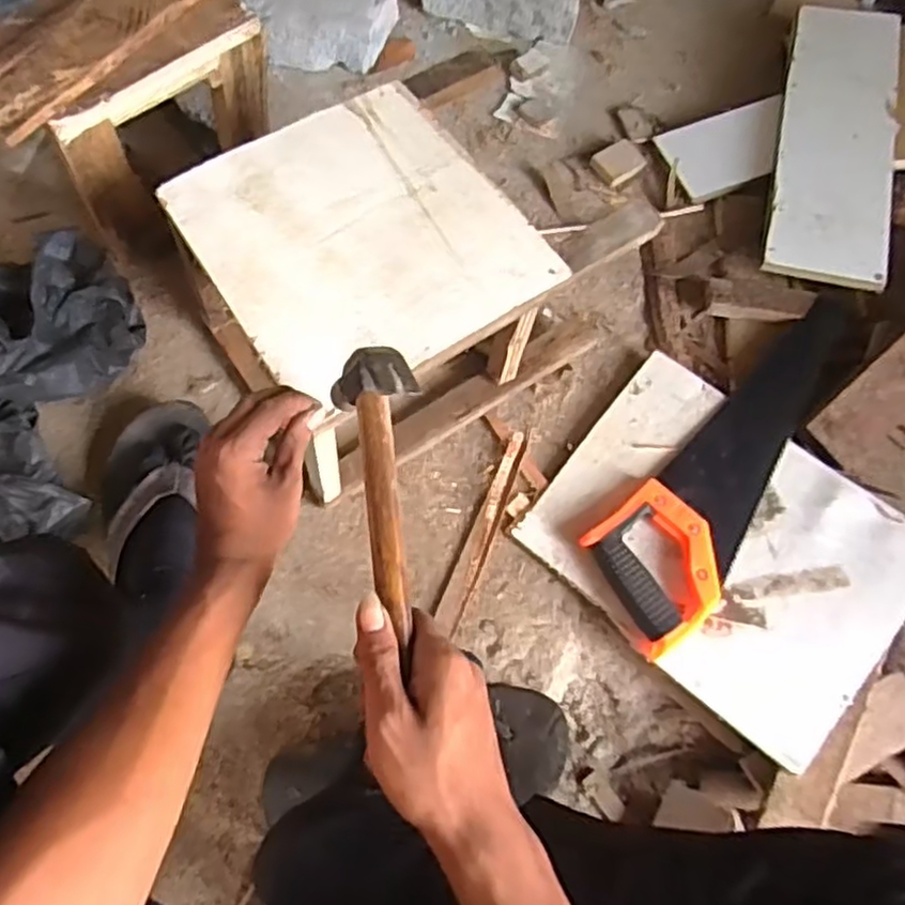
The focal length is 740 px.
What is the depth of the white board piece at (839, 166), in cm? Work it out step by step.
Endpoints: (852, 10), (823, 284)
Real size ≈ 32.2 cm
Apparent size = √((852 - 823)² + (284 - 10)²) = 276 px
Distance from the camera = focal length · real size / apparent size = 740 · 32.2 / 276 = 86.3 cm
